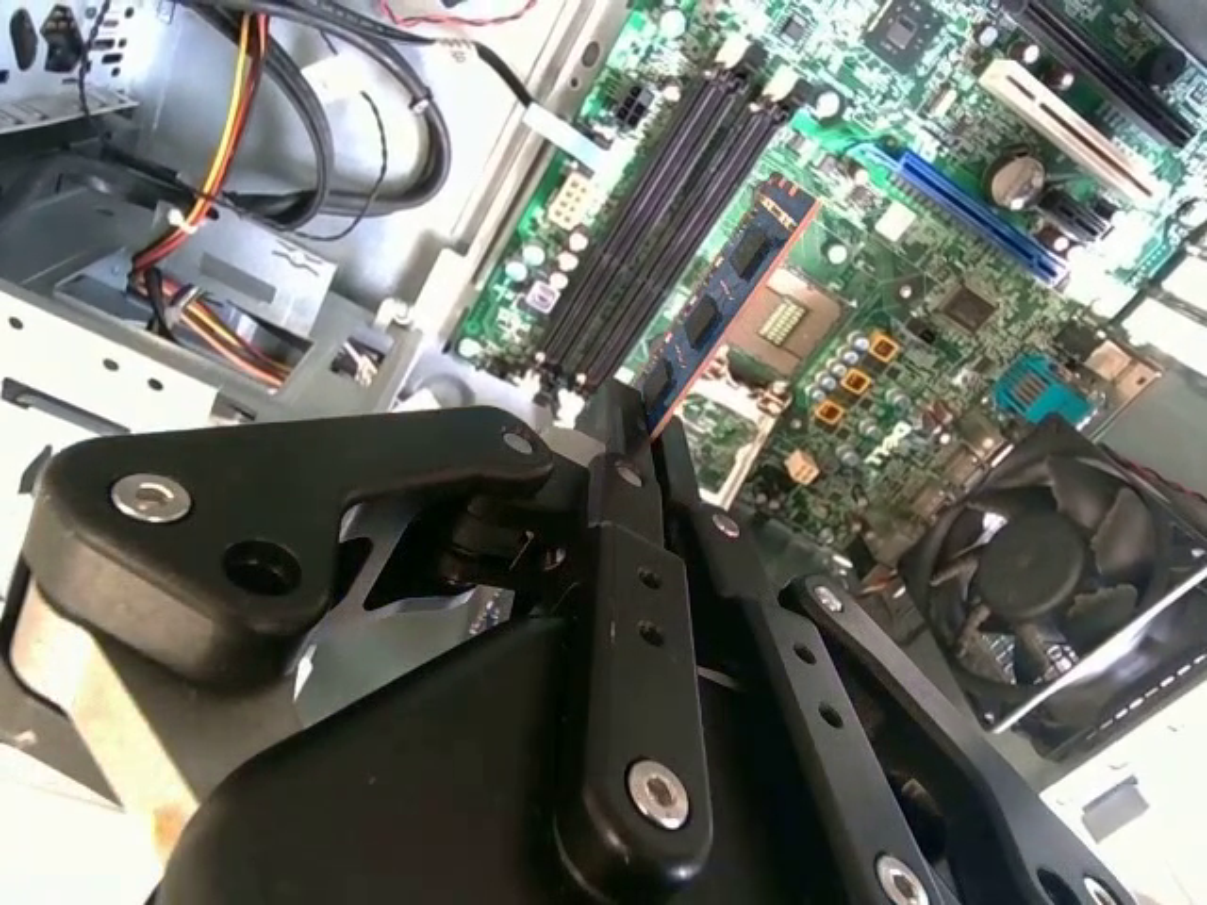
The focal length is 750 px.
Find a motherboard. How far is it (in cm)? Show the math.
Pixel: (1000, 159)
Opposite edges: (598, 76), (1156, 376)
Size in the image = sqrt((1156 - 598)^2 + (376 - 76)^2) = 634 px
Physical size: about 25.3 cm
Depth = focal length * physical size / size in the image = 750 * 25.3 / 634 = 29.9 cm
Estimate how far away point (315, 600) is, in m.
0.069
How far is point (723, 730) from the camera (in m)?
0.082
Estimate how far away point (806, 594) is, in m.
0.111
